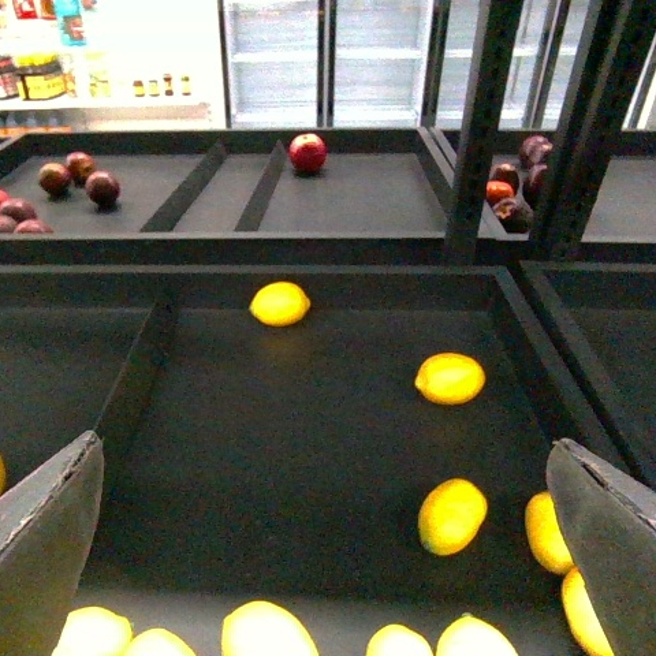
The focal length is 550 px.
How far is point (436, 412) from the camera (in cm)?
70.6
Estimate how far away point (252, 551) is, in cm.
54.9
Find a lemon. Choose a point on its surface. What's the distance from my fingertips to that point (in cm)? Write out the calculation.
Where the fingertips would meet: pixel (323, 457), depth ≈ 10.0 cm
Lemon: pixel (282, 304), depth ≈ 85.5 cm
Forward = object depth - fingertip depth = 85.5 - 10.0 = 75.5 cm
Right of the fingertips ≈ -0.5 cm
Down from the fingertips ≈ -7.0 cm
Distance = sqrt(forward^2 + right^2 + down^2) = sqrt(75.5^2 + (-0.5)^2 + (-7.0)^2) = 75.8 cm
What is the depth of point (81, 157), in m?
1.45
